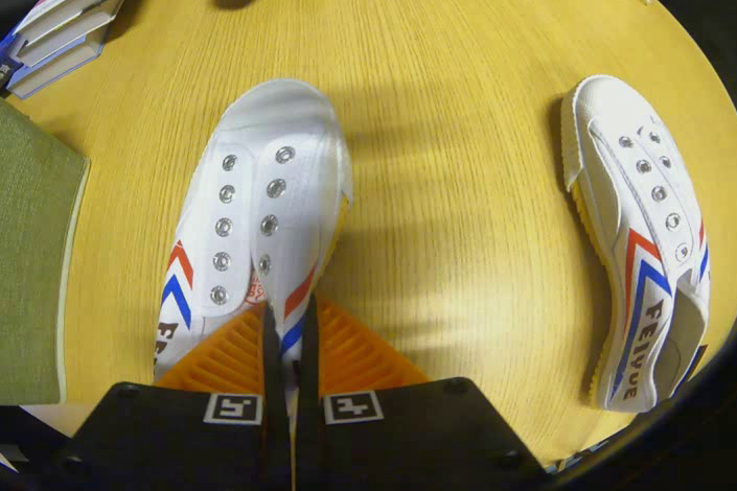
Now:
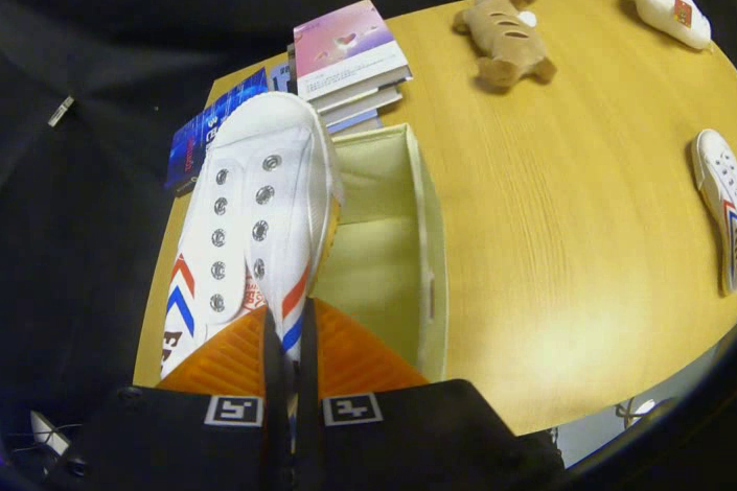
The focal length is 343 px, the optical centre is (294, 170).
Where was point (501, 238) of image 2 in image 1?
[133, 199]
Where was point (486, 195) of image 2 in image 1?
[142, 138]
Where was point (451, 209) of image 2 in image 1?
[101, 154]
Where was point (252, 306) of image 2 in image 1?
moved
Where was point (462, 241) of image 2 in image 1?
[96, 197]
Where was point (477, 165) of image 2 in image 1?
[151, 98]
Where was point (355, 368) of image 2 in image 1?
on the gripper
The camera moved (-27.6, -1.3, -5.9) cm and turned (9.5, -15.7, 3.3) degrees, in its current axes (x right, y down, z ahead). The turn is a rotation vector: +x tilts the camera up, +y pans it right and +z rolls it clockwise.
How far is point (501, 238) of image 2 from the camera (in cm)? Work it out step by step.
In image 1: (133, 199)
Lens distortion: too large to triangulate
Depth by eye ≈ 31.8 cm
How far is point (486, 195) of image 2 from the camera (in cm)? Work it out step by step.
In image 1: (142, 138)
Lens distortion: too large to triangulate
Depth by eye ≈ 35.7 cm
